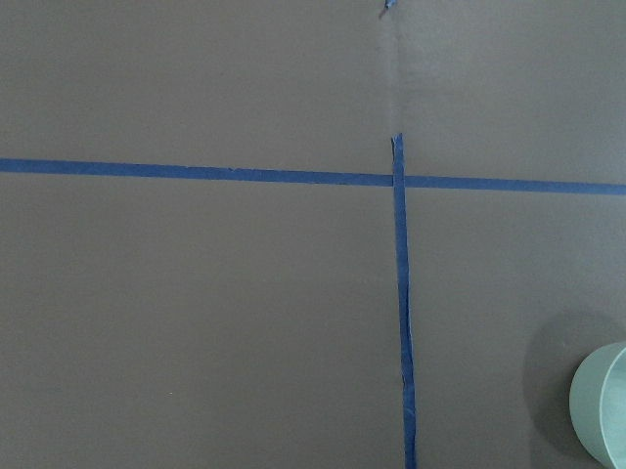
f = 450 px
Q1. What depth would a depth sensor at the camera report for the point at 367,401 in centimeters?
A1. 32.6

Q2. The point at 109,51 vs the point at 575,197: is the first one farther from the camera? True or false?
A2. False

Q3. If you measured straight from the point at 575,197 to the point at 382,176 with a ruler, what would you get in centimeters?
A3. 17.2

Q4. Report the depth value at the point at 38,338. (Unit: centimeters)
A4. 29.1

